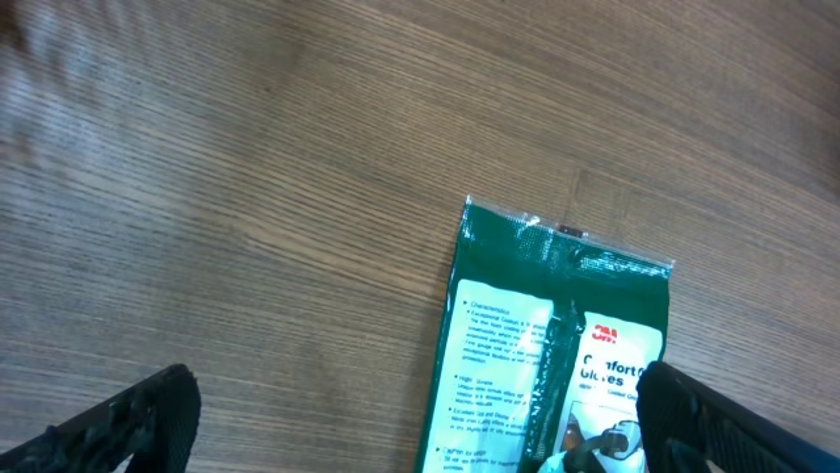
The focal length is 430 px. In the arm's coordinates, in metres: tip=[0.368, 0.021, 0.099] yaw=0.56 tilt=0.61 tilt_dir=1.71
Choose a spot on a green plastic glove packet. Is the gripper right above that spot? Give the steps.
Green plastic glove packet: pixel (555, 323)
Where the gripper would land: (354, 329)
Offset right in the picture ≈ 0.102 m
Offset up in the picture ≈ 0.002 m
Picture right, in the arm's axes = (cos(yaw), sin(yaw)) = (cos(0.56), sin(0.56)) = (0.847, 0.531)
Picture up, in the arm's axes = (-sin(yaw), cos(yaw)) = (-0.531, 0.847)
Move = offset right * picture right + offset up * picture up = 0.102 * (0.847, 0.531) + 0.002 * (-0.531, 0.847) = (0.085, 0.056) m
Goal = tip + move = (0.368, 0.021) + (0.085, 0.056) = (0.453, 0.077) m
Length of the move = sqrt(0.085^2 + 0.056^2) = 0.102 m
Lined up (within 0.02 m)? 0.102 >= 0.02, so no
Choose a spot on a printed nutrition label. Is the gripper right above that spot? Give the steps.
Printed nutrition label: pixel (500, 317)
Where the gripper would land: (354, 329)
Offset right in the picture ≈ 0.071 m
Offset up in the picture ≈ 0.006 m
Picture right, in the arm's axes = (cos(yaw), sin(yaw)) = (cos(0.56), sin(0.56)) = (0.847, 0.531)
Picture up, in the arm's axes = (-sin(yaw), cos(yaw)) = (-0.531, 0.847)
Move = offset right * picture right + offset up * picture up = 0.071 * (0.847, 0.531) + 0.006 * (-0.531, 0.847) = (0.057, 0.043) m
Goal = tip + move = (0.368, 0.021) + (0.057, 0.043) = (0.425, 0.064) m
Length of the move = sqrt(0.057^2 + 0.043^2) = 0.071 m
Lined up (within 0.02 m)? 0.071 >= 0.02, so no
